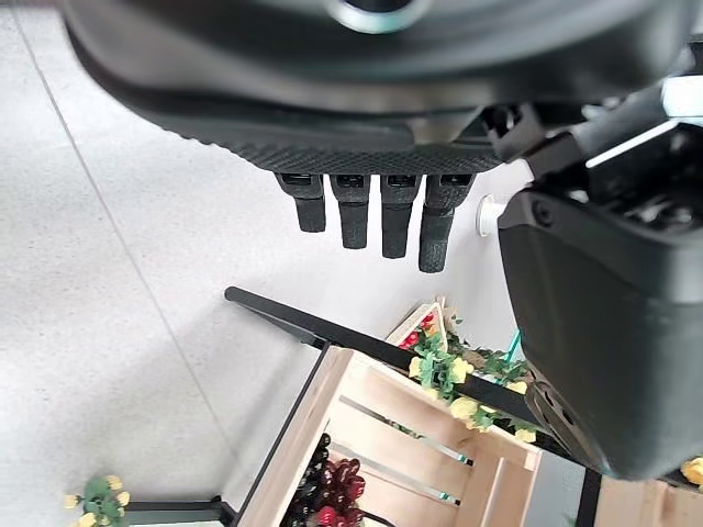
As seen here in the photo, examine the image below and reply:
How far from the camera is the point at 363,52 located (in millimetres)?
44

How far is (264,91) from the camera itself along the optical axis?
5.0cm

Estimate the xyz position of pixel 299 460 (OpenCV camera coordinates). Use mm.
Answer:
(-81, 216, 386)

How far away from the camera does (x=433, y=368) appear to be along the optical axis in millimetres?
423

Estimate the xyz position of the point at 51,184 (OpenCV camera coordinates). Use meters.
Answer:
(-0.435, -0.121, 0.453)

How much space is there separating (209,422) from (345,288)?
480mm

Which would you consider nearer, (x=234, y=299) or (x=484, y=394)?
(x=484, y=394)

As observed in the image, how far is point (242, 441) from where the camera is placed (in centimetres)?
78.5

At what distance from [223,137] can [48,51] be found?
593 millimetres

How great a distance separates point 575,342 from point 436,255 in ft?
0.353

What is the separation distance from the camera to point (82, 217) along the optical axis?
486mm

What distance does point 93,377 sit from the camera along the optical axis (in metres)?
0.528

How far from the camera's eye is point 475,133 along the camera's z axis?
0.069 m

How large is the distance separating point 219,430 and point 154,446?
132 millimetres

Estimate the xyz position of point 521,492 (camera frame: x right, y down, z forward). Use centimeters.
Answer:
(21.2, 30.7, 46.9)

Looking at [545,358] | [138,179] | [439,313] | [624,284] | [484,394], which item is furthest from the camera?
[439,313]

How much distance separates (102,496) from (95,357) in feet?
0.748

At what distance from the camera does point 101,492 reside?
1.762 ft

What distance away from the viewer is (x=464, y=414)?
0.413 meters

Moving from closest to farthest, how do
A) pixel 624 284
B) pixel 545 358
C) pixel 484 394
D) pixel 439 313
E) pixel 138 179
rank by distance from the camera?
pixel 624 284 < pixel 545 358 < pixel 484 394 < pixel 138 179 < pixel 439 313

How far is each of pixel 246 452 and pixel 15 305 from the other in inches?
21.92

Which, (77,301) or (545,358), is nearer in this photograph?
(545,358)

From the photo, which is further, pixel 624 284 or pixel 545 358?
pixel 545 358
